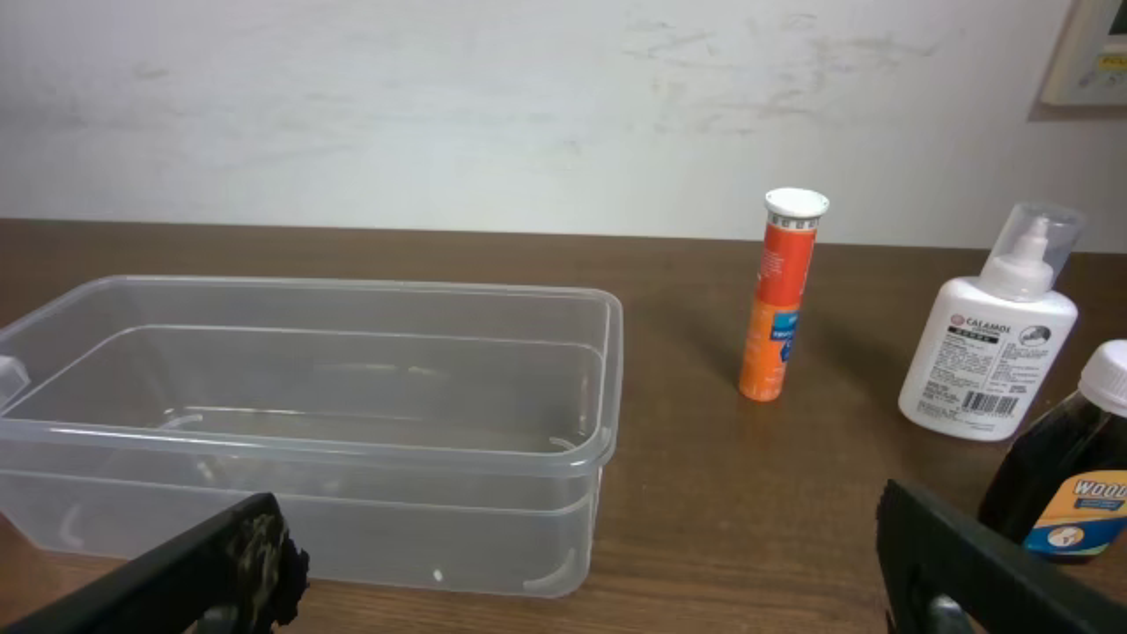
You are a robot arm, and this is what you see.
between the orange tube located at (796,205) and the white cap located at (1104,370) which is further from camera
The orange tube

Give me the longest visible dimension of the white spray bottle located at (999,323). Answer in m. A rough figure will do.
About 0.14 meters

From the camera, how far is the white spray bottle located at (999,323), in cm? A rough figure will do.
About 30 centimeters

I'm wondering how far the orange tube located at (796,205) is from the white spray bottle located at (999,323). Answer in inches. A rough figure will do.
About 5 inches

